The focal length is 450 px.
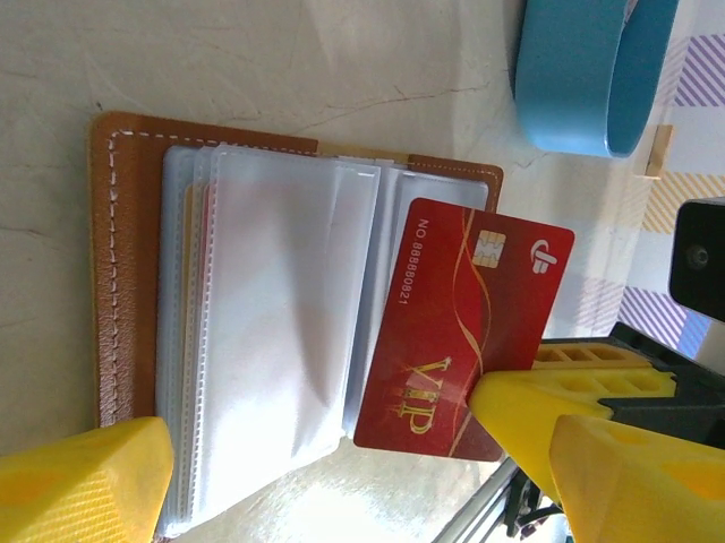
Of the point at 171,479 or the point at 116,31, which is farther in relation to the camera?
the point at 171,479

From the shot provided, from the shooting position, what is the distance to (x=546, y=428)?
0.13 m

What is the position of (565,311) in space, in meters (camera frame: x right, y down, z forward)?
(0.189, 0.035, 0.398)

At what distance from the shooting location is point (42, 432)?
90 millimetres

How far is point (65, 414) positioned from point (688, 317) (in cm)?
77.6

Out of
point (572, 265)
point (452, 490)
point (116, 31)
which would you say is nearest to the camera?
point (116, 31)

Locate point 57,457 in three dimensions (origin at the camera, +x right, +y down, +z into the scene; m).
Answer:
(-0.049, 0.030, 0.072)

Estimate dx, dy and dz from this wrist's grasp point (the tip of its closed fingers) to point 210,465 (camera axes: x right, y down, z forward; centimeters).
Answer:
(-3.7, 1.2, 1.6)

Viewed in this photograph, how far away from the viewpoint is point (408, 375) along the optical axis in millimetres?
144

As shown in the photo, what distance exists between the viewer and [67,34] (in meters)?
0.08

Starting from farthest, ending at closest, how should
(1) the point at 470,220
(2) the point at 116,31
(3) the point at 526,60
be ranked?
1. (3) the point at 526,60
2. (1) the point at 470,220
3. (2) the point at 116,31

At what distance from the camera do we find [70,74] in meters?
0.08

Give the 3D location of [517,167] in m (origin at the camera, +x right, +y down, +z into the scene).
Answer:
(0.086, -0.056, 0.236)

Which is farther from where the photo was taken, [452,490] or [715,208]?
[452,490]

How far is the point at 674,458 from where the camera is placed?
2.76 inches

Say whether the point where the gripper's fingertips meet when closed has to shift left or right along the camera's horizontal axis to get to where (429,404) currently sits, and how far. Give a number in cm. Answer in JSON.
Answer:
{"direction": "right", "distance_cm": 2.4}

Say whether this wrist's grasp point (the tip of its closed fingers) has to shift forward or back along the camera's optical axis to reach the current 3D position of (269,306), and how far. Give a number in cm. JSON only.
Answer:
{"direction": "forward", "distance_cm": 1.9}

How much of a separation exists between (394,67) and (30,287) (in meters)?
0.12

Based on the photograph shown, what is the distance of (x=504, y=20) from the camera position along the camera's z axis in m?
0.19

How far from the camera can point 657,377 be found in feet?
0.48

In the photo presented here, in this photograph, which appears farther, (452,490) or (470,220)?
(452,490)

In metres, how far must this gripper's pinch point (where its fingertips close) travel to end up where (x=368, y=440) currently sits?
0.06

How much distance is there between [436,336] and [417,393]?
21mm

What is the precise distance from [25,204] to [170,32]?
0.144ft

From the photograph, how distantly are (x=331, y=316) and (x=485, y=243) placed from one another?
5.1 centimetres

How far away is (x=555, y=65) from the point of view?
0.19 m

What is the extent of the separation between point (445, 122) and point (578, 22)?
7.0 centimetres
